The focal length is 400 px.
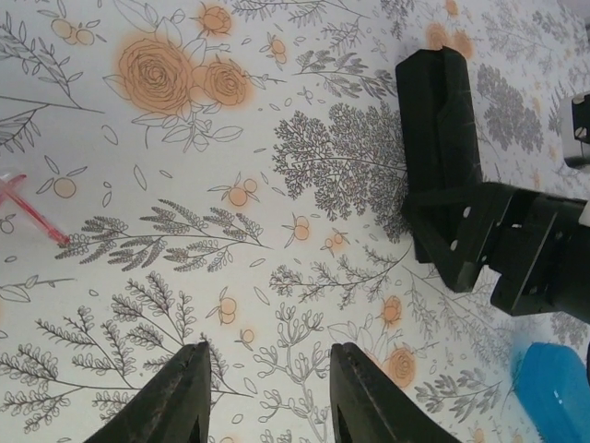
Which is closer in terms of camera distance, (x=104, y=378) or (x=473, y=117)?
(x=104, y=378)

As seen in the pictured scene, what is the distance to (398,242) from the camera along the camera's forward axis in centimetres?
30.0

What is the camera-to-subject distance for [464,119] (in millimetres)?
289

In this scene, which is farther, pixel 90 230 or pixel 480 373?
pixel 480 373

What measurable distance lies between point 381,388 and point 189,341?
0.481 ft

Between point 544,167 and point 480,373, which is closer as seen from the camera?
point 480,373

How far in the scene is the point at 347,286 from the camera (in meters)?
0.264

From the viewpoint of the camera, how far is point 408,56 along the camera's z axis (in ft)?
1.127

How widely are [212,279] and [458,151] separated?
7.92 inches

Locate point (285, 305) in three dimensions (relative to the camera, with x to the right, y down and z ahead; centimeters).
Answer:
(-0.6, 4.9, 23.3)

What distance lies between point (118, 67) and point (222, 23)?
7.4 centimetres

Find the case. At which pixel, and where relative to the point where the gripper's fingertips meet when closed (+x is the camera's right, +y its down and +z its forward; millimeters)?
(440, 138), offset (110, -94, 202)

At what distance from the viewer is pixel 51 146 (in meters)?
0.171

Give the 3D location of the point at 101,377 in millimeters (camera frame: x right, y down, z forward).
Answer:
(-86, 69, 169)

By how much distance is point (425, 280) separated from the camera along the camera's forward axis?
0.312 meters

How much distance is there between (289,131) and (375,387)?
0.204 m

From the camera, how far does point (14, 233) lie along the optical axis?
157 mm

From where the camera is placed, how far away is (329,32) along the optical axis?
0.953ft
